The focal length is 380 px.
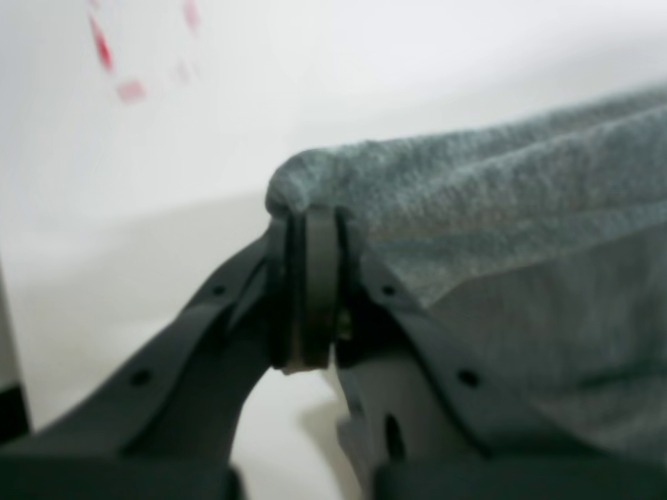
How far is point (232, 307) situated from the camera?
79mm

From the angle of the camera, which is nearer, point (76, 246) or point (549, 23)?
point (549, 23)

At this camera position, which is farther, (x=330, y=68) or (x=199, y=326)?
(x=330, y=68)

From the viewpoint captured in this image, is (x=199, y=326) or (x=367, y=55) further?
(x=367, y=55)

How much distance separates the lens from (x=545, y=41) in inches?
7.43

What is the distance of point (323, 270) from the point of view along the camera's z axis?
0.301ft

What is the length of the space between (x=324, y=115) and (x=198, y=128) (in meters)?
0.085

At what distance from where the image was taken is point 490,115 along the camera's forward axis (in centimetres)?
19.3

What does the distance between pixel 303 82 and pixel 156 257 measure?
0.151 metres

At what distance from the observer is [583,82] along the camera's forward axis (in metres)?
0.184

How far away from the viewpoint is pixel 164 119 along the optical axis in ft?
0.810

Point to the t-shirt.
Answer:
(517, 209)

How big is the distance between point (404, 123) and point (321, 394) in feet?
0.539

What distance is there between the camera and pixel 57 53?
0.269m

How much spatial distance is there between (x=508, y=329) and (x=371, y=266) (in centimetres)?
14.0

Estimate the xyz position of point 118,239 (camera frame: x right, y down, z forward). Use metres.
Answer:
(-0.155, -0.007, 0.262)

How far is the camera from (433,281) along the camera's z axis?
20.1 cm

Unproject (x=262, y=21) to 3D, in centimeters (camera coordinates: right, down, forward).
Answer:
(-4.3, -13.7, 22.5)
